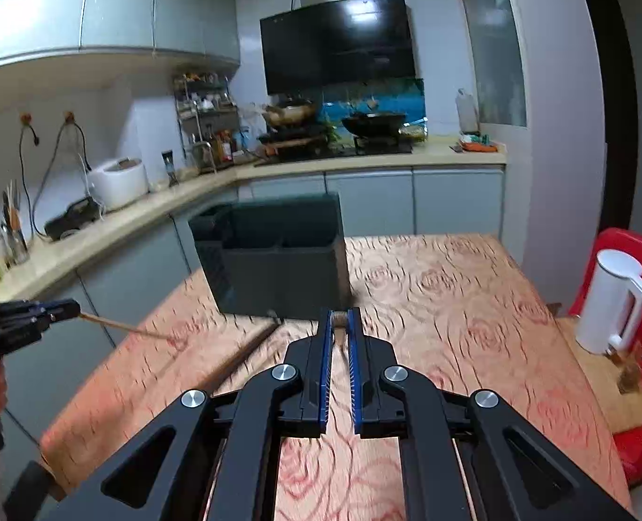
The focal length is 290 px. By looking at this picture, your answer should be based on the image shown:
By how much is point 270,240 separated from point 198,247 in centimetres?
10.9

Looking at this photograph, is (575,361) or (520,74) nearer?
(575,361)

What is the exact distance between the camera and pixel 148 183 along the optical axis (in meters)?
1.195

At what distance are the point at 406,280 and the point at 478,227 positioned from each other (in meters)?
0.831

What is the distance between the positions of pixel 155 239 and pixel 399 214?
950 millimetres

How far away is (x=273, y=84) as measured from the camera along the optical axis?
1449 millimetres

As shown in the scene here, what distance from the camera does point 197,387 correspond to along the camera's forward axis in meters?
0.312

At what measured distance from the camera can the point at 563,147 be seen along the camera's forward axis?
612mm

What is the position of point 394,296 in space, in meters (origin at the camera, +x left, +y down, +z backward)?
(-0.111, 0.056, -0.428)

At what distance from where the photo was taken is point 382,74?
127.6cm

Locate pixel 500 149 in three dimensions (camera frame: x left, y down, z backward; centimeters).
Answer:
(-72.4, -44.7, -95.2)

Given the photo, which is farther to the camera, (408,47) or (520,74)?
(408,47)

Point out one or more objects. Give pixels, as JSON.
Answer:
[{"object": "white kettle", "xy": [618, 301]}]

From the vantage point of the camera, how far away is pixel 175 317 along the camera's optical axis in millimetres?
456

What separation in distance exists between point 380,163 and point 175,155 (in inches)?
42.67

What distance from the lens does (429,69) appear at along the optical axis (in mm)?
1271

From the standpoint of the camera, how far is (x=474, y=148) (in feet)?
3.350

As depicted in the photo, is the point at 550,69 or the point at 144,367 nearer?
the point at 144,367
